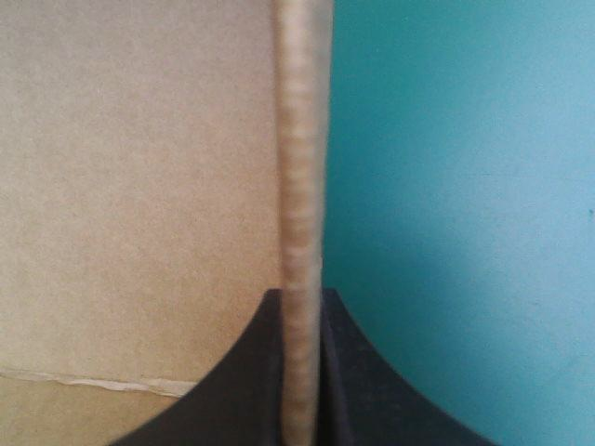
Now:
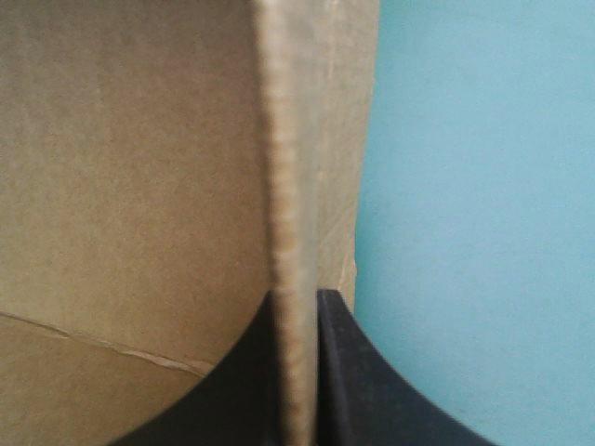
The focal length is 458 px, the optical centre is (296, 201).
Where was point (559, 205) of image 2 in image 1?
[519, 121]
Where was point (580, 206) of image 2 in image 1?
[539, 121]
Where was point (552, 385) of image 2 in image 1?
[485, 268]
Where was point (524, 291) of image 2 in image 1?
[475, 193]
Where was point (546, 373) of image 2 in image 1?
[481, 258]
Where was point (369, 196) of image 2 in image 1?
[358, 118]
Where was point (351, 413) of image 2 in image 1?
on the gripper
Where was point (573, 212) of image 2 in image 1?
[531, 126]
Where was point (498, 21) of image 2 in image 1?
out of view
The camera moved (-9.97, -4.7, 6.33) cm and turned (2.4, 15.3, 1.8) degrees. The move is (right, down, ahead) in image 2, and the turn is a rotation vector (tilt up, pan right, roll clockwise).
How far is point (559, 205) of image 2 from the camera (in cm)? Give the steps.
In image 1: (519, 121)
Lens distortion: small
With the camera's turn undone = (519, 121) rotated by (-2.4, -15.3, -1.8) degrees = (379, 142)
Parallax in x = 379 - 559 = -180 px
Pixels from centre = 379 - 296 = 83 px
Depth = (focal length * move right - pixels from centre * move ahead) / parallax = (458 * (-9.97) - 83 * 6.33) / (-180) = (-4566.26 - 525.39) / (-180) = -5091.65 / (-180) = 28.3 cm
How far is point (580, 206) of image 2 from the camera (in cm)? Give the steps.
In image 1: (539, 121)
Lens distortion: small
With the camera's turn undone = (539, 121) rotated by (-2.4, -15.3, -1.8) degrees = (396, 142)
Parallax in x = 396 - 580 = -184 px
Pixels from centre = 396 - 296 = 100 px
Depth = (focal length * move right - pixels from centre * move ahead) / parallax = (458 * (-9.97) - 100 * 6.33) / (-184) = (-4566.26 - 633) / (-184) = -5199.26 / (-184) = 28.3 cm
